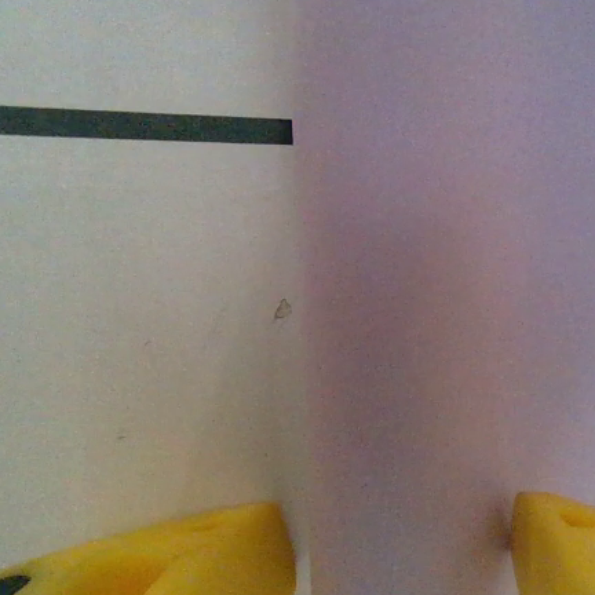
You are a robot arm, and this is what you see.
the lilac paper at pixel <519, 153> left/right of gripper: Right.
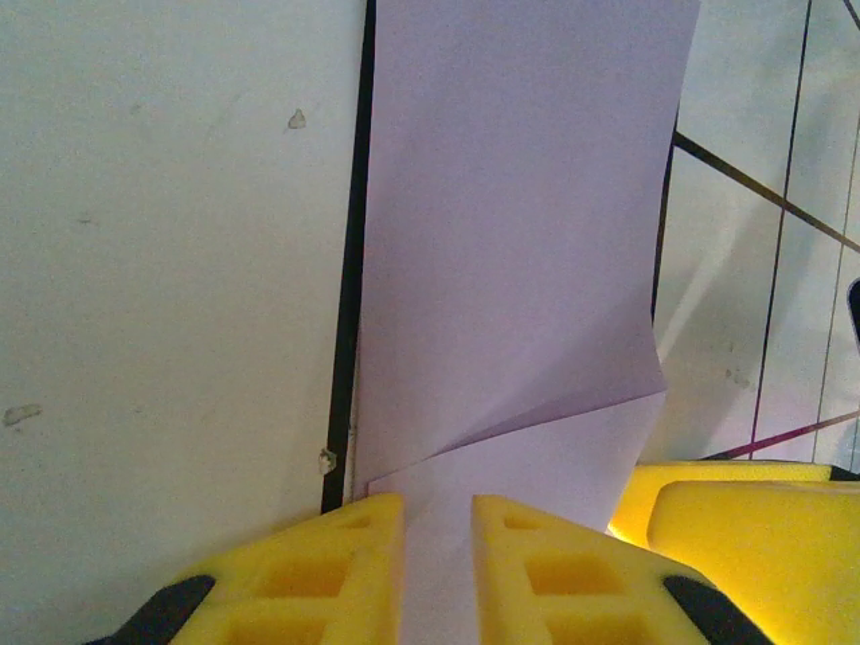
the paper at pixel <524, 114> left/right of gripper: Right.
